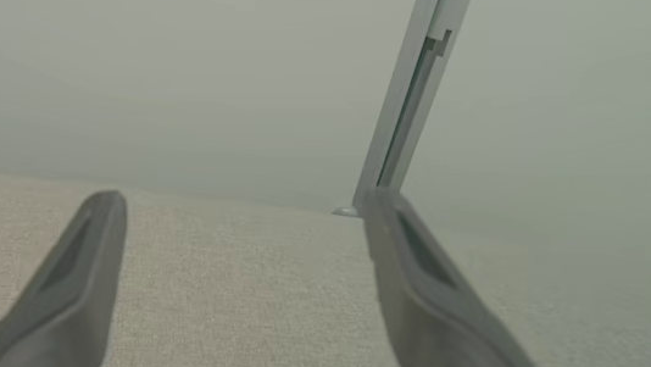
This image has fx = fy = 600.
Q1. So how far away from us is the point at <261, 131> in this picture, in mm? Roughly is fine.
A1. 771

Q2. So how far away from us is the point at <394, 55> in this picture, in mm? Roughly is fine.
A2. 772

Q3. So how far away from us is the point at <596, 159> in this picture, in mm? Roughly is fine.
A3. 926

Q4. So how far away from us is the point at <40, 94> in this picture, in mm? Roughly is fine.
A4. 671

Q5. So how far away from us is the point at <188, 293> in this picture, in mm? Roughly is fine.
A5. 357

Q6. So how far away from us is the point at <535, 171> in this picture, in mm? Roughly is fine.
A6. 915

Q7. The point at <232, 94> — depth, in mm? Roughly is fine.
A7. 737

